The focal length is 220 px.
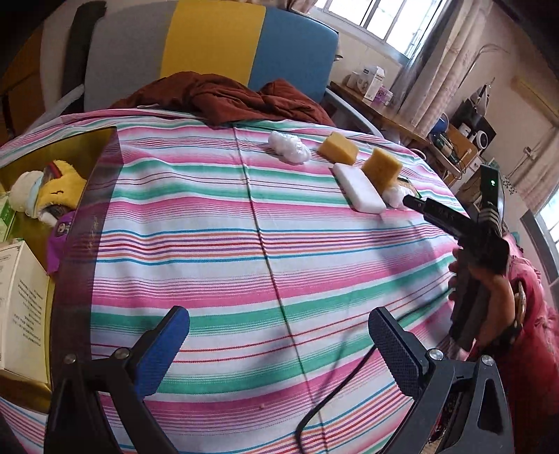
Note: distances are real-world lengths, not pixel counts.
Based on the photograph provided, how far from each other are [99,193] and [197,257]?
0.116 m

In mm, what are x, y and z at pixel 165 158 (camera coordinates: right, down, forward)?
(-143, -108, 230)

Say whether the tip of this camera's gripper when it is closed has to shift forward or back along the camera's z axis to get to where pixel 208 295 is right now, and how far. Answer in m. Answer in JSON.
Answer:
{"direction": "forward", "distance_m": 0.024}

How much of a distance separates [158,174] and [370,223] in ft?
0.916

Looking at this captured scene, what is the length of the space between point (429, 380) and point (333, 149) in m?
0.360

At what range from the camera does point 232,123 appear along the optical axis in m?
0.330

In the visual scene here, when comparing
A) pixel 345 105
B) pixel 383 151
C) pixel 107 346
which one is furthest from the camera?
pixel 345 105

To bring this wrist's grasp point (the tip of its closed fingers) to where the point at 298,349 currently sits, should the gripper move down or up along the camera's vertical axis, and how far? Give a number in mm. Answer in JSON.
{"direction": "down", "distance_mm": 46}

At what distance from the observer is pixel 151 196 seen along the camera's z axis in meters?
0.194

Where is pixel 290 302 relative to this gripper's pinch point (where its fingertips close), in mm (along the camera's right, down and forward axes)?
(10, 13, 42)

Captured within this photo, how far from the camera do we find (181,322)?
0.099 m

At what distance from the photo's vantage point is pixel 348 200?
29.8 cm

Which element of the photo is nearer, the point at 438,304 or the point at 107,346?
the point at 107,346

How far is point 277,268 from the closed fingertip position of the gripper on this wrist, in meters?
0.060

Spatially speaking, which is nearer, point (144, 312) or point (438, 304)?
point (144, 312)

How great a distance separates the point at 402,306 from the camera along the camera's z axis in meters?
0.209

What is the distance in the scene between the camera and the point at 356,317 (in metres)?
0.183

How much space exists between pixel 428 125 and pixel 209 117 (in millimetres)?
1689

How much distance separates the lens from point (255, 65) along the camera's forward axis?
655 mm

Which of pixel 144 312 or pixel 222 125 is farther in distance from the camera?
pixel 222 125

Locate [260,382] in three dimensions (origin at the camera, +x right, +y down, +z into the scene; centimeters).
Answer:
(-1.2, 9.6, 12.7)

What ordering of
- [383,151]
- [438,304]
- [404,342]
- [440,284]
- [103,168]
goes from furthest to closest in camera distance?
[383,151], [440,284], [438,304], [103,168], [404,342]

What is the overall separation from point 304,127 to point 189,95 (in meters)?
0.236

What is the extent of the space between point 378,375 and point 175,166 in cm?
31.1

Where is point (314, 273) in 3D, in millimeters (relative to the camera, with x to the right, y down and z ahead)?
(34, 28, 199)

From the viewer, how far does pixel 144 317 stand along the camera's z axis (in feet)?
0.425

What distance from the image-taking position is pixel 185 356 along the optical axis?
0.124 metres
